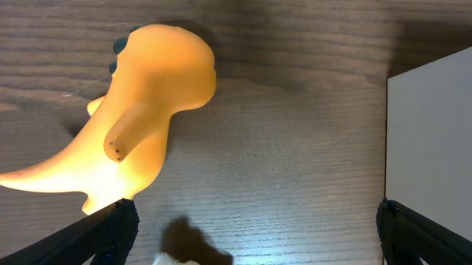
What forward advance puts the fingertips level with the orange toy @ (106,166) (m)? About 0.06 metres.
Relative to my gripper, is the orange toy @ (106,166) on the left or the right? Left.
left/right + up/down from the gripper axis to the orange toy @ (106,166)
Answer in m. 0.09 metres to the left, then 0.02 metres down.
